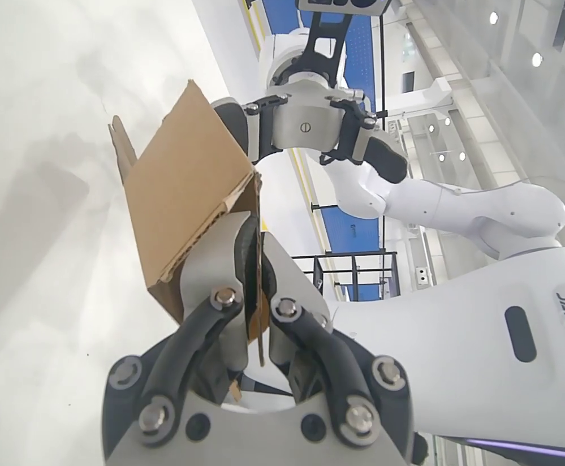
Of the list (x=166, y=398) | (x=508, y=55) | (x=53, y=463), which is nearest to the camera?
(x=166, y=398)

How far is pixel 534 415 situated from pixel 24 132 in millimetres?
594

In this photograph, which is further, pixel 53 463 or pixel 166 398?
pixel 53 463

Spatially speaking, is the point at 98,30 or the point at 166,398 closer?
the point at 166,398

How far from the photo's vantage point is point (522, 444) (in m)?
0.310

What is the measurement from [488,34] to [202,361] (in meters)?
6.206

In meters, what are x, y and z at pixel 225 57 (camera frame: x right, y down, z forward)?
(-0.424, -1.315, 1.977)

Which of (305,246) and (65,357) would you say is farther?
(305,246)

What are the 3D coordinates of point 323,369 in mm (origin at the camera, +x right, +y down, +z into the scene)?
(10, 34, 68)

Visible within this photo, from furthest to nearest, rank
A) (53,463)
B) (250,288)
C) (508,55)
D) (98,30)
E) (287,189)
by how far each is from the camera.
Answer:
(508,55) > (287,189) > (98,30) > (53,463) > (250,288)

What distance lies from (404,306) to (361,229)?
151.26 inches

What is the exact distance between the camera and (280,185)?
9.571 ft

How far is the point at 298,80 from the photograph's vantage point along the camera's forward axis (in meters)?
0.244

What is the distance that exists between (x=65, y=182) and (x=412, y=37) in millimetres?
6431

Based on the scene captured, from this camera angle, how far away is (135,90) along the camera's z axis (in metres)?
0.333

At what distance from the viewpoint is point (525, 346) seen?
0.326 m

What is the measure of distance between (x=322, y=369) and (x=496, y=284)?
1.439 ft

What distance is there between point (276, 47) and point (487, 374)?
0.478 m

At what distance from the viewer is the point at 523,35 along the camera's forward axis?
3.747 meters

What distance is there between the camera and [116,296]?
0.289m

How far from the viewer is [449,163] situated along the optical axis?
5.070 metres

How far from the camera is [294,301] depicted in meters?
0.090

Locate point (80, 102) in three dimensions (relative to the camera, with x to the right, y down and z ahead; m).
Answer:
(-0.209, -0.136, 0.257)
